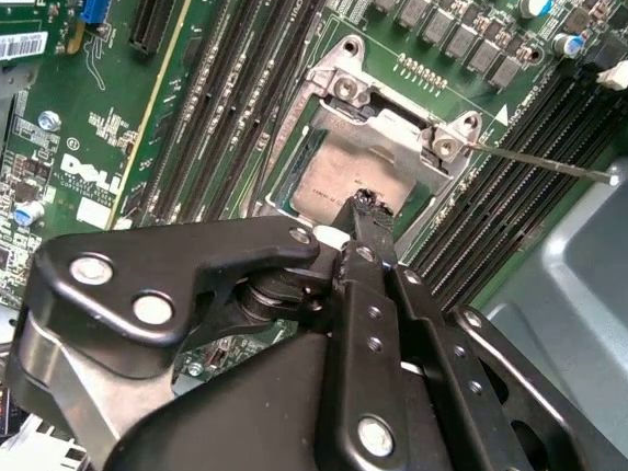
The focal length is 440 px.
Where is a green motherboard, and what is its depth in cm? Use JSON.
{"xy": [177, 105], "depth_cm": 16.4}
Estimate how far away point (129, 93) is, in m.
0.169
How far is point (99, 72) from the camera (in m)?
0.165
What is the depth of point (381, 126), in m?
0.167
